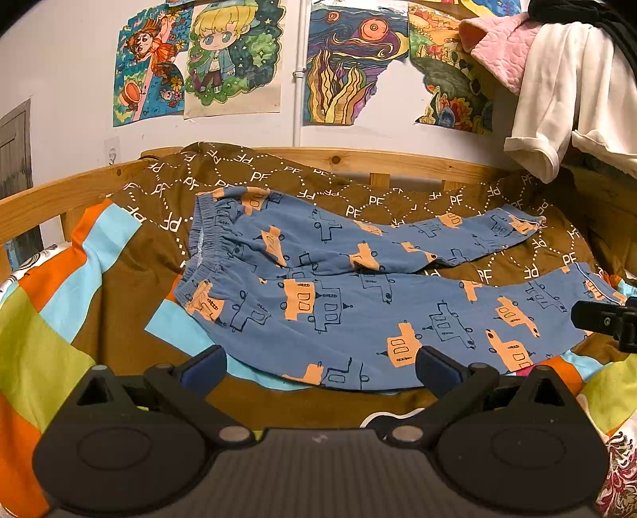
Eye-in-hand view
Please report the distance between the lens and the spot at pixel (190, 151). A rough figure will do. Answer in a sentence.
The spot at pixel (190, 151) lies at roughly 499 millimeters from the camera.
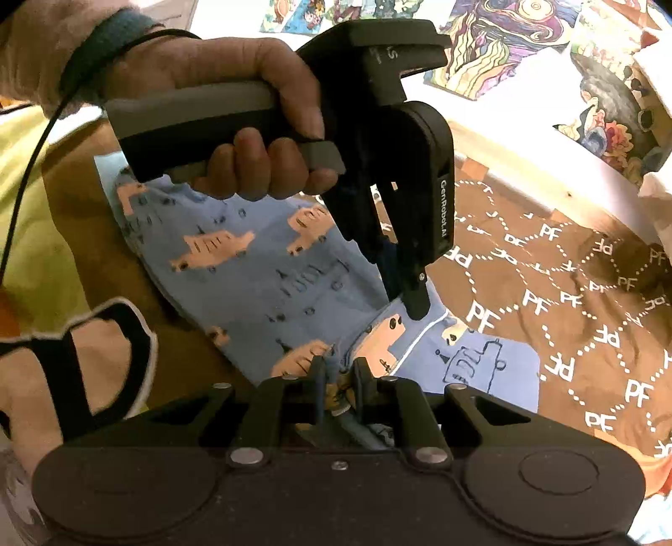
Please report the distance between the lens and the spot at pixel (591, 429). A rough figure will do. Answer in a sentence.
The spot at pixel (591, 429) lies at roughly 185 millimeters from the camera.
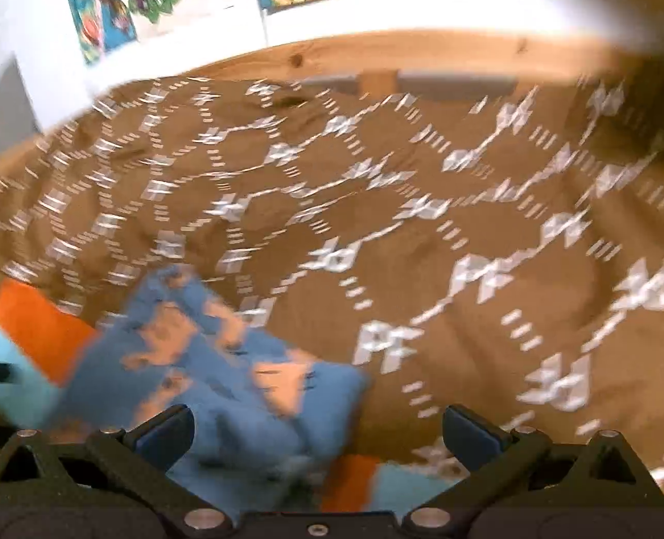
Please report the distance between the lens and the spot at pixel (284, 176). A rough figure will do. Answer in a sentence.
The spot at pixel (284, 176) lies at roughly 404 millimeters from the camera.
